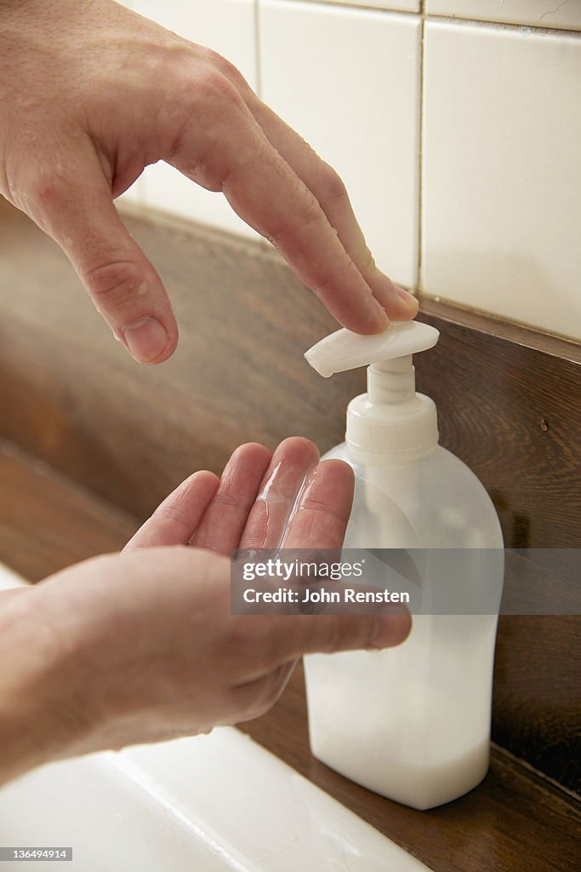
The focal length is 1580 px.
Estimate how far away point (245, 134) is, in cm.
53.1
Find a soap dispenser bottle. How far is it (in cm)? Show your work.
Position in the image: (441, 656)
Endpoints: (399, 325), (416, 806)
Size in the image = sqrt((416 - 399)^2 + (806 - 325)^2) = 481 px
Actual size: about 18.0 cm
Depth = focal length * actual size / size in the image = 1580 * 18.0 / 481 = 59.1 cm
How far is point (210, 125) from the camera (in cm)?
52.9
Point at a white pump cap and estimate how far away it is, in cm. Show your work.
Position in the image: (387, 389)
Endpoints: (366, 336), (406, 457)
Size in the image = sqrt((406 - 366)^2 + (457 - 336)^2) = 127 px
Actual size: about 4.5 cm
Depth = focal length * actual size / size in the image = 1580 * 4.5 / 127 = 56.0 cm
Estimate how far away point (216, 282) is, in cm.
70.9
